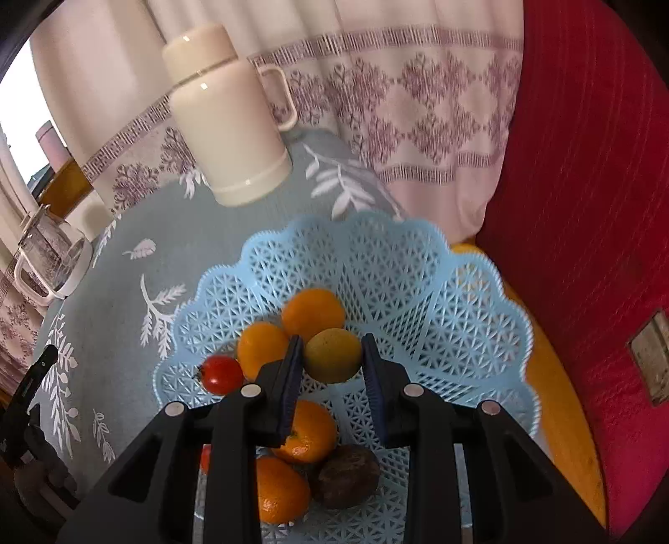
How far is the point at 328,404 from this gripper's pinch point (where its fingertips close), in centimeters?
4.9

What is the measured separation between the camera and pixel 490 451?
1.78 inches

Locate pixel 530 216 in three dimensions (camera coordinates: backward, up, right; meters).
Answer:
(-0.680, 0.205, 0.686)

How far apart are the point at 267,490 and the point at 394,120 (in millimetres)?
721

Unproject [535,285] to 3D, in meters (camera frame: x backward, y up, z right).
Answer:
(-0.736, -0.037, 0.752)

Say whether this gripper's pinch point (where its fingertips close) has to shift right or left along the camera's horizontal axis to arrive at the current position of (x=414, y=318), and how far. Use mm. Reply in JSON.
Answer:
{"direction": "right", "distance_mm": 53}

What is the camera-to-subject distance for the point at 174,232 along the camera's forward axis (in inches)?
12.53

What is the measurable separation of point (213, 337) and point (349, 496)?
0.449ft

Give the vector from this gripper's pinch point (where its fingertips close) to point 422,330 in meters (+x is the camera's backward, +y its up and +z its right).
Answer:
(-0.026, 0.002, 0.057)

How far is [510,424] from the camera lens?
0.175 ft

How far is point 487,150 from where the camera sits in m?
0.636

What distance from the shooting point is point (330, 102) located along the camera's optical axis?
46.7 cm

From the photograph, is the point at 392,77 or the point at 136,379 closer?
the point at 136,379

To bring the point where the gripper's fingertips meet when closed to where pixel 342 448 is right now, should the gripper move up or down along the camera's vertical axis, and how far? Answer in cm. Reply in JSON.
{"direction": "down", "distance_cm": 5.7}

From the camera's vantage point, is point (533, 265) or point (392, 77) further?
point (533, 265)

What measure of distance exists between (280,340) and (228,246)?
6.22 inches

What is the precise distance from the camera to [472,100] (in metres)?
0.519

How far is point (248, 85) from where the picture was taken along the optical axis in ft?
0.738

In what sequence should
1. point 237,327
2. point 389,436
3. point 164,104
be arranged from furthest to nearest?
1. point 164,104
2. point 237,327
3. point 389,436

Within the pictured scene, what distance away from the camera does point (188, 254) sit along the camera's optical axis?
27.8 centimetres

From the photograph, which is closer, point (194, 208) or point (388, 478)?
point (388, 478)

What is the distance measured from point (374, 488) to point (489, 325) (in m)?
0.103

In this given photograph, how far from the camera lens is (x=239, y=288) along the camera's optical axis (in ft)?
0.595

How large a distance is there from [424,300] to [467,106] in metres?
0.700

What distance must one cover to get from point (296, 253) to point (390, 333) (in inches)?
3.44

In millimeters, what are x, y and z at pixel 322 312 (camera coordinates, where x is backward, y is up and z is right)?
(-159, -23, -6)

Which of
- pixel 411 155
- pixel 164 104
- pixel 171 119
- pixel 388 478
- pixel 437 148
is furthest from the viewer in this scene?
pixel 411 155
